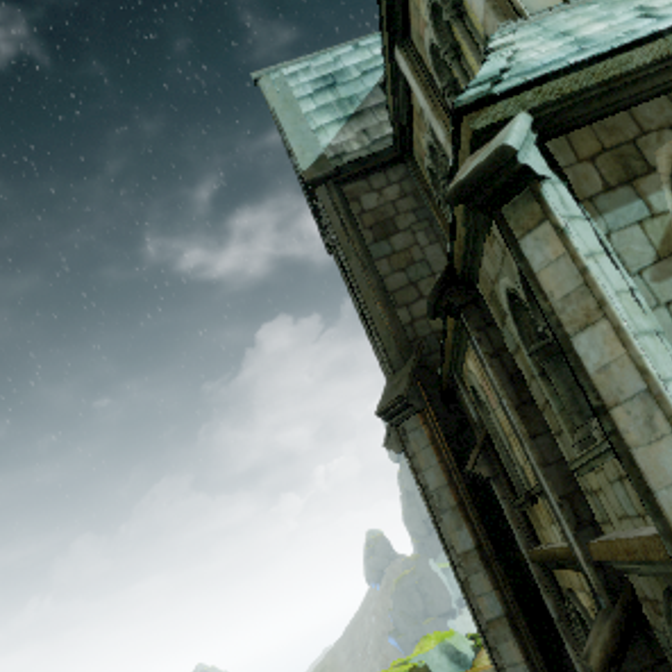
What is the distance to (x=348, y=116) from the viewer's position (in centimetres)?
1846

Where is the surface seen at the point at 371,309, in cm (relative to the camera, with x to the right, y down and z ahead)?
(86, -69, 1626)

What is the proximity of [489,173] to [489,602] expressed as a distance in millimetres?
10722

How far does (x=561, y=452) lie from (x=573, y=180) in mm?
3650

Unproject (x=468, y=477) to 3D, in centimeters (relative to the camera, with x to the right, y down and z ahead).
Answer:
(271, 267, 1481)

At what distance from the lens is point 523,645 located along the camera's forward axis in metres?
13.8

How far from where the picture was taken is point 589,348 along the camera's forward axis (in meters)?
5.31

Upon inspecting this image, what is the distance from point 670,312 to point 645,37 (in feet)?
8.56

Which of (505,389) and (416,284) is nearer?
(505,389)

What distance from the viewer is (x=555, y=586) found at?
40.9 feet

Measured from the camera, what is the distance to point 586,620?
426 inches

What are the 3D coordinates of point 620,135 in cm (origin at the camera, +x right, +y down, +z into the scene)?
(247, -175, 589)

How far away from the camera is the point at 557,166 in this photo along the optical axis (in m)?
5.76

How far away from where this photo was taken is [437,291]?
8945mm

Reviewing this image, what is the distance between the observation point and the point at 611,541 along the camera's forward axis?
6898 millimetres

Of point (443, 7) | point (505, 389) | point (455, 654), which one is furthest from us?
point (455, 654)

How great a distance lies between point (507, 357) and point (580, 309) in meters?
3.43

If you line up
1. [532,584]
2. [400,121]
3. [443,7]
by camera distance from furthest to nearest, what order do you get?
1. [400,121]
2. [532,584]
3. [443,7]

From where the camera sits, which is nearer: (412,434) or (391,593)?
(412,434)

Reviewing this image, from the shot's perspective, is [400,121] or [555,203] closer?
[555,203]

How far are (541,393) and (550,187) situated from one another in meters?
3.21

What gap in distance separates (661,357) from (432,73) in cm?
850

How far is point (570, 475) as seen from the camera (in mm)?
8261
